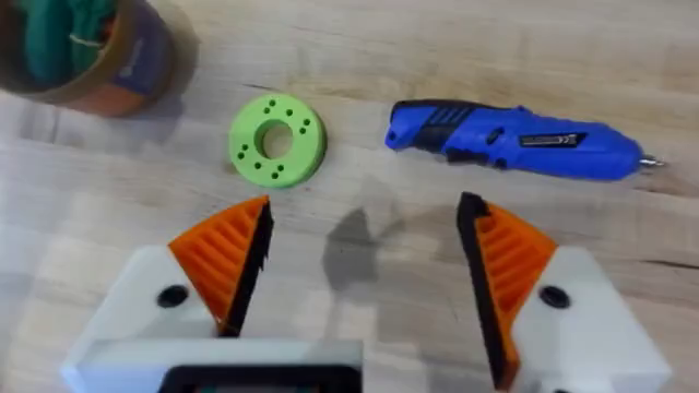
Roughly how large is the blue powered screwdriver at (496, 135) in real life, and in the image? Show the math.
True span ≈ 19.7 cm
Edge pixels: (389, 122), (644, 155)
Span in pixels = √((644 − 389)² + (155 − 122)²) = 257 px
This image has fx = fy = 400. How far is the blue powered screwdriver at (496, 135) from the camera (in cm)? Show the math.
Depth = focal length × true span / span in pixels = 400 × 19.7 / 257 = 30.7 cm
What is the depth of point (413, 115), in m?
0.34
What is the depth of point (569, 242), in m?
0.35
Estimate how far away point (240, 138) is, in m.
0.37
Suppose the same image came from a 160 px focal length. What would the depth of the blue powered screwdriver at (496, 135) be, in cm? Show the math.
Depth = focal length × true span / span in pixels = 160 × 19.7 / 257 = 12.3 cm
